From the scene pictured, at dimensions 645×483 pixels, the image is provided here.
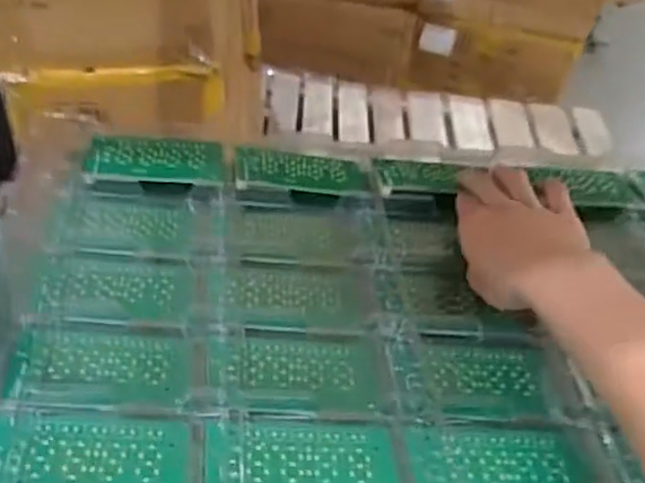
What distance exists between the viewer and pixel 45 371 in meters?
0.396

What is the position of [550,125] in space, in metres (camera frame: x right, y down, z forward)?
(0.644, -0.316, 2.132)

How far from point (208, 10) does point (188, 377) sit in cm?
64.6

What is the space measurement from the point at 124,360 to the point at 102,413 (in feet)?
0.139

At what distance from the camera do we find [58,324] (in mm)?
429

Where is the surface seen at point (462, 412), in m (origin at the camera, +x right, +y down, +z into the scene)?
(0.084, 0.104, 0.422)

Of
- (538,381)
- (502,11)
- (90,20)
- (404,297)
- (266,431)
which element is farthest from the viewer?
(502,11)

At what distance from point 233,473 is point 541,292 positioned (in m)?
0.201

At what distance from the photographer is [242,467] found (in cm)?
36.7

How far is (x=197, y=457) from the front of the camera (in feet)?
1.210

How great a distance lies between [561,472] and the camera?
401 millimetres

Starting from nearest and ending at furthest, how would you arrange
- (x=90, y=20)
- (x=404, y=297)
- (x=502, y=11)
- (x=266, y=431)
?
(x=266, y=431), (x=404, y=297), (x=90, y=20), (x=502, y=11)

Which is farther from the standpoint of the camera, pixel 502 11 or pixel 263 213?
pixel 502 11

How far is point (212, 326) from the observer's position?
44.6 cm

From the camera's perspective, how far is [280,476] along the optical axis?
368mm

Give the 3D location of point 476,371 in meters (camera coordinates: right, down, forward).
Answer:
(0.099, 0.086, 0.457)

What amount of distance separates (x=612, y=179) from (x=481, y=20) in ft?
5.937

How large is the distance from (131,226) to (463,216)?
245 mm

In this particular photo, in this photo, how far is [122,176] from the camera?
0.548 meters

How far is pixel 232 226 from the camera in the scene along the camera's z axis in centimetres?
52.9

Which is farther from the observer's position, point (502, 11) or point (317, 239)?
point (502, 11)

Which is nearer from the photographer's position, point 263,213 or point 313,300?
point 313,300

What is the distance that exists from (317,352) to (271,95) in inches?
66.55
